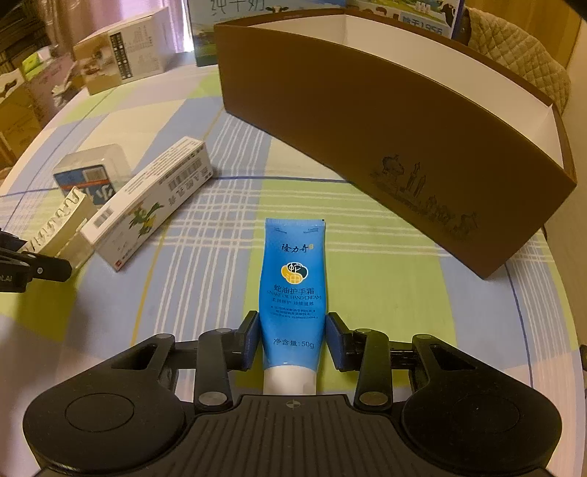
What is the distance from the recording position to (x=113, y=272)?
189 mm

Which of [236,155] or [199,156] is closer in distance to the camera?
[199,156]

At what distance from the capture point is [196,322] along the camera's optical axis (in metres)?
0.171

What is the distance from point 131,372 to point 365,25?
48.4 centimetres

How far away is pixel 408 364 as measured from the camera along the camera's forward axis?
0.275 ft

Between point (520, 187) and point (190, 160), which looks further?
point (190, 160)

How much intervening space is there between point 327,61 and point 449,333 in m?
0.215

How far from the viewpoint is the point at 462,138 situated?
0.436 feet

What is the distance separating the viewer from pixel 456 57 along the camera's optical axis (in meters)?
0.249

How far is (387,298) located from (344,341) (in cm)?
9.4

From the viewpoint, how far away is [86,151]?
200mm

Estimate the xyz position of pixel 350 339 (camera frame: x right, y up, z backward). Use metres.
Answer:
(0.022, -0.033, -0.101)

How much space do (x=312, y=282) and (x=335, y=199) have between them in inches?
3.97

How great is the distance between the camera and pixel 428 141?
0.506 ft

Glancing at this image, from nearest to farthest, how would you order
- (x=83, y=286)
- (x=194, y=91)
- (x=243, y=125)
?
(x=83, y=286), (x=243, y=125), (x=194, y=91)

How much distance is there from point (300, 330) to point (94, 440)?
0.110 m

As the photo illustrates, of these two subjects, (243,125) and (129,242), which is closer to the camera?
(129,242)

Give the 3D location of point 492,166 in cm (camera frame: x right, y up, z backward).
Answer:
(12.1, 5.3, -12.8)

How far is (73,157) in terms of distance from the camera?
0.647 ft

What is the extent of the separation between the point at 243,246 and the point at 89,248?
0.145 m

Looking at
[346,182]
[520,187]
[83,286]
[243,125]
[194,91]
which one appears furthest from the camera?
[194,91]

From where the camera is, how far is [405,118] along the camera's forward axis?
155mm

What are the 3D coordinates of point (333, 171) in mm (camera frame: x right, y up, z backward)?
(38, 78, -249)
